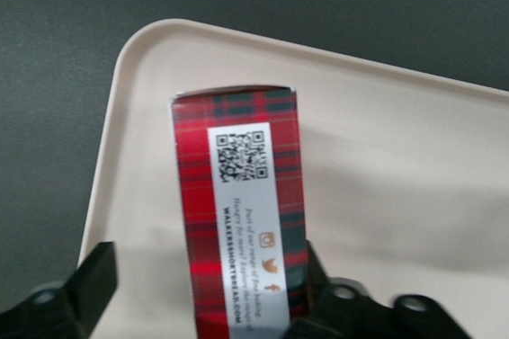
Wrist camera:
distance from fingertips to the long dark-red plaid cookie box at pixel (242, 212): 5.8 cm
